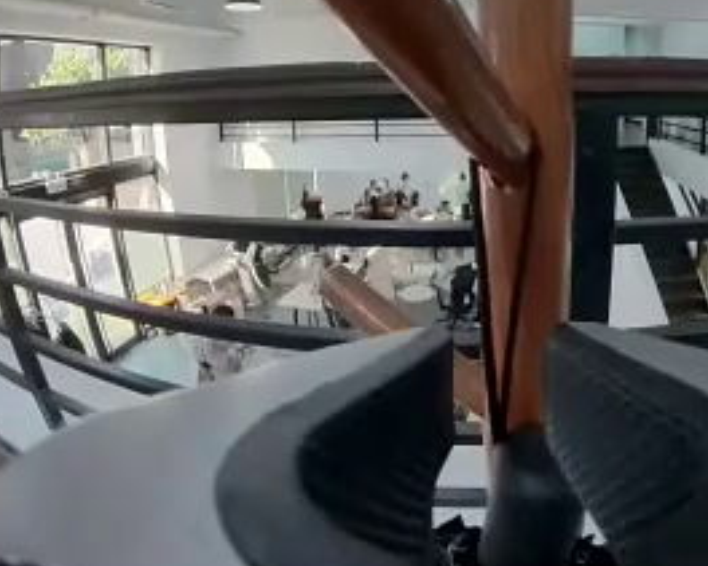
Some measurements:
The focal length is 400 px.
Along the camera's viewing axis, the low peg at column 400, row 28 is fifty-four millimetres out.
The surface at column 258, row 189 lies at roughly six thousand eight hundred nine millimetres from the camera.
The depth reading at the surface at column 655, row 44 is three thousand seven hundred forty-four millimetres.
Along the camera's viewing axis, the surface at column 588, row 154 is four hundred twenty-six millimetres out.
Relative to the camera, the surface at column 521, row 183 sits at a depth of one hundred four millimetres.
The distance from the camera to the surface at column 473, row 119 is seventy-nine millimetres.
